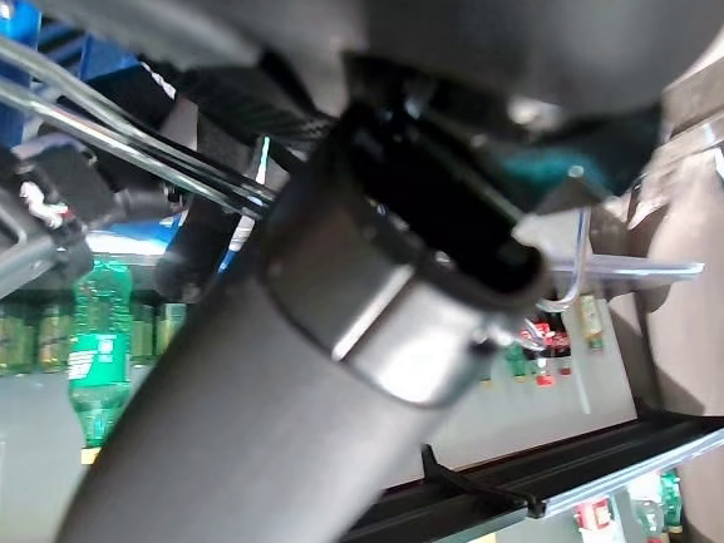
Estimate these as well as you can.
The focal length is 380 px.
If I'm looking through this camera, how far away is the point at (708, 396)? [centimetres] 110.4 cm.
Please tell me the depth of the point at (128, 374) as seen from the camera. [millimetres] Depth: 437 mm.
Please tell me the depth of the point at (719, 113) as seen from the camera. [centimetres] It's roughly 99.0 cm from the lens.
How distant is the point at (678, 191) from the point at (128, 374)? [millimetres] About 1514 mm.
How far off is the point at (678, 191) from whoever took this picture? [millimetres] Maybe 1170 mm.
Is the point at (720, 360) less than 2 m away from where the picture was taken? yes
